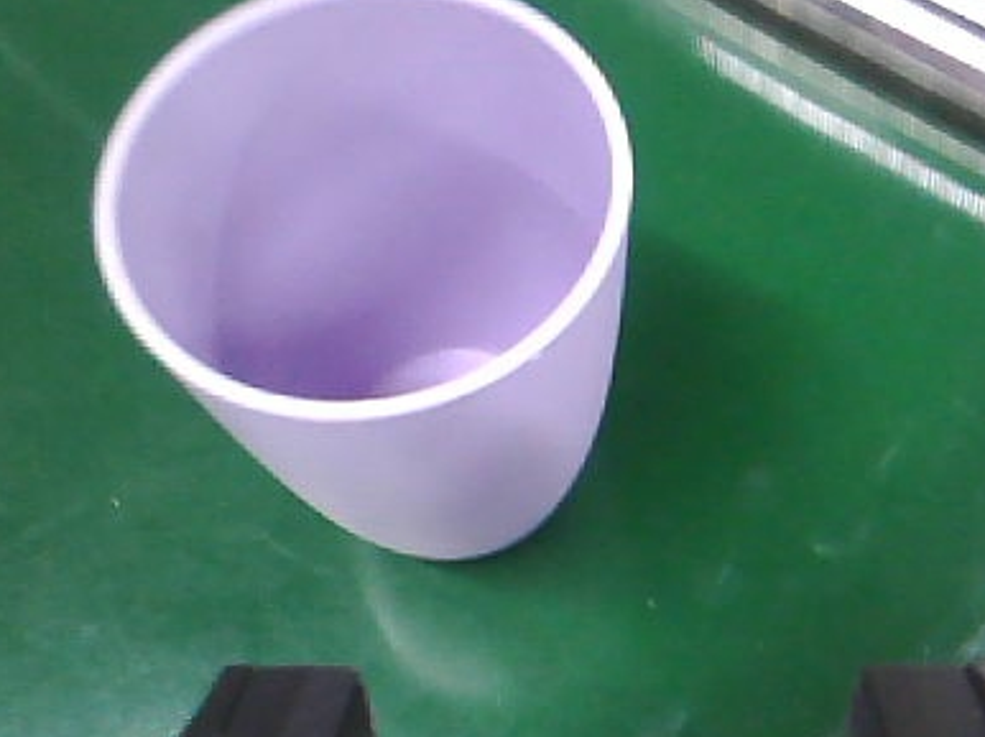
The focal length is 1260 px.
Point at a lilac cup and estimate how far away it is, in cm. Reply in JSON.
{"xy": [363, 192], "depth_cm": 23.3}
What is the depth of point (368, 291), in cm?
25.7
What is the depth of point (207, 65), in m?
0.19
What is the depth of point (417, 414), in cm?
17.0
